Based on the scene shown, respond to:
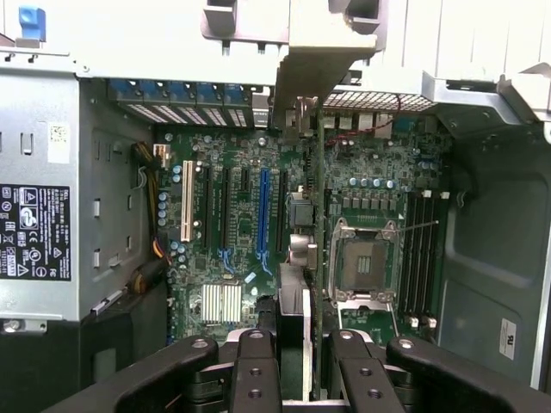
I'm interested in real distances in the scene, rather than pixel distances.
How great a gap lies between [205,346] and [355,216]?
0.30 meters

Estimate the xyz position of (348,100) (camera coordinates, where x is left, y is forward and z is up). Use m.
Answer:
(-0.061, 0.281, 0.092)

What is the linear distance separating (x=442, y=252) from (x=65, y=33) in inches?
19.17

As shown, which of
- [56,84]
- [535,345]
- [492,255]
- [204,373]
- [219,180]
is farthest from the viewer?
[219,180]

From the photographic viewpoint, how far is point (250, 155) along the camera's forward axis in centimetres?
36.8

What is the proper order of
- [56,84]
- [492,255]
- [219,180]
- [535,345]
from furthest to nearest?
[219,180] > [492,255] > [535,345] > [56,84]

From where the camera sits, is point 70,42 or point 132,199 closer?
point 132,199

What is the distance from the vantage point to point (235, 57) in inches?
8.46

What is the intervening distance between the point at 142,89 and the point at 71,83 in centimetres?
4.7

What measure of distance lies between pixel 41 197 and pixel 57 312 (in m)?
0.08

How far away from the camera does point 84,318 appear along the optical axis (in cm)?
23.8

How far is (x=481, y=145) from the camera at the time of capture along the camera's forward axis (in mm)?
322

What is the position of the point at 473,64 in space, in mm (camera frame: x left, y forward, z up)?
(-228, 385, 169)

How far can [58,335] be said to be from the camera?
0.758 ft

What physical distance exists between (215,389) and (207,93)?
208 mm

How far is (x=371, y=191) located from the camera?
0.37m

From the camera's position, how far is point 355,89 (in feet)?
0.72

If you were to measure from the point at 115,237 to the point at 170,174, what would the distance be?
0.10 metres

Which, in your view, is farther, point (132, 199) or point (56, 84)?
point (132, 199)

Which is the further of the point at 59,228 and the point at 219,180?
the point at 219,180

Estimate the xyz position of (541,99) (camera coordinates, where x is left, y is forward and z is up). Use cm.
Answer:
(-18.0, 22.6, 7.5)

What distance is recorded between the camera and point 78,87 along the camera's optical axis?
0.716ft

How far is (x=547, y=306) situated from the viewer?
0.781 feet
